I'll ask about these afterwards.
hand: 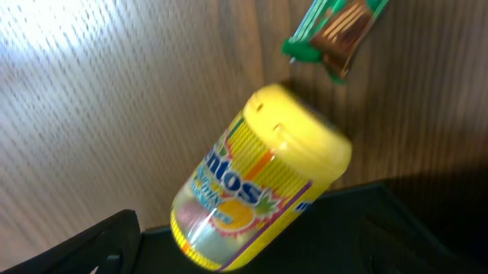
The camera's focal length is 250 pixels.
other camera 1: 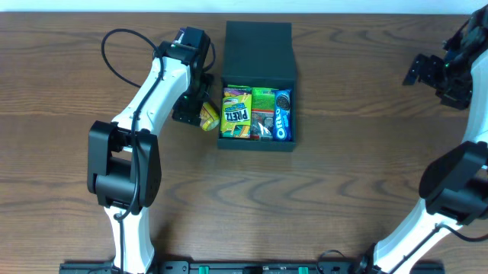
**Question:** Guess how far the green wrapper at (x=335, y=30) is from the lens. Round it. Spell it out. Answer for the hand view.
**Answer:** eleven centimetres

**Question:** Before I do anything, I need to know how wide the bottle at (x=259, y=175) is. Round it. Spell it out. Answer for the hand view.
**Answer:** five centimetres

